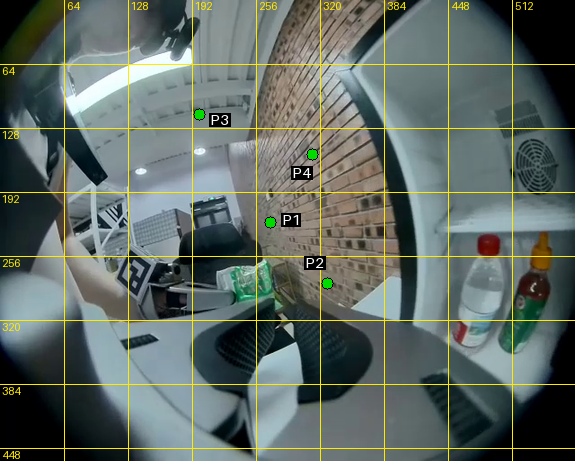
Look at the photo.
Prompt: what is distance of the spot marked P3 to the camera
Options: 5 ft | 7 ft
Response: 5 ft

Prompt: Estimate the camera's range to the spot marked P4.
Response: 2 ft

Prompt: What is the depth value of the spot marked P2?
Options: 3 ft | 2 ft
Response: 3 ft

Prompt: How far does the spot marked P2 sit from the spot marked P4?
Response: 3 ft

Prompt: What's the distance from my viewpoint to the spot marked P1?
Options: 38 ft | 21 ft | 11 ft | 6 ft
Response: 6 ft

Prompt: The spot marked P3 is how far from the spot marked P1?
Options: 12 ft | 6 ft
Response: 6 ft

